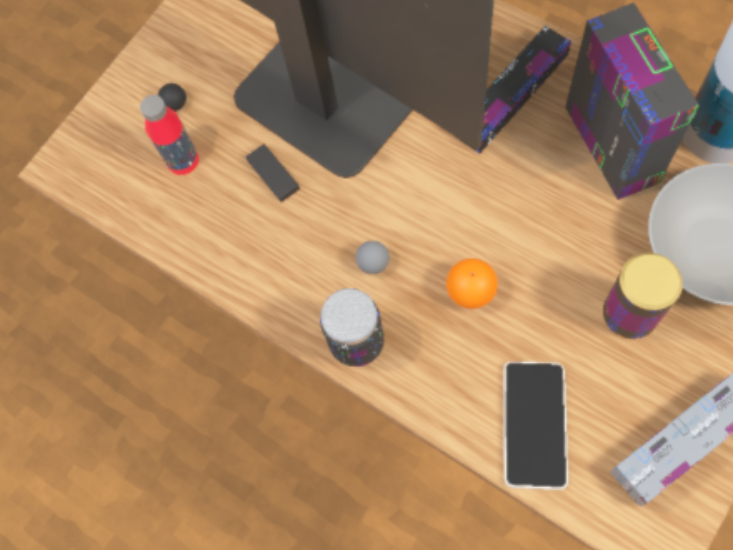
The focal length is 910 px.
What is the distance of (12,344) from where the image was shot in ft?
6.925

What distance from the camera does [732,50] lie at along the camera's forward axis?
995mm

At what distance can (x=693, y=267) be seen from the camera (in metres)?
1.126

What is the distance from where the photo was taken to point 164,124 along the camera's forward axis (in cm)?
111.9

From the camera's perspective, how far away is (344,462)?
196.0 centimetres

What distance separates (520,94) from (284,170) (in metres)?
0.325

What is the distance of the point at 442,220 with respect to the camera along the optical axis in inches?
46.35

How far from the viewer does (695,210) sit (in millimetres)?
1148

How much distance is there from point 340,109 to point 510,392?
0.443 m

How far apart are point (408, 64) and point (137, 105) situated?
460 mm

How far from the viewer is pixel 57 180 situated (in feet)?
4.071

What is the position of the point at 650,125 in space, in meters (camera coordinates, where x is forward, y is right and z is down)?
(0.991, 0.306, -0.161)

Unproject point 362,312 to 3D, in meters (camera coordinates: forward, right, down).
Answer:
(1.029, -0.005, 0.042)

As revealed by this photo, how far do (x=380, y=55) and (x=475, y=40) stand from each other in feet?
0.598
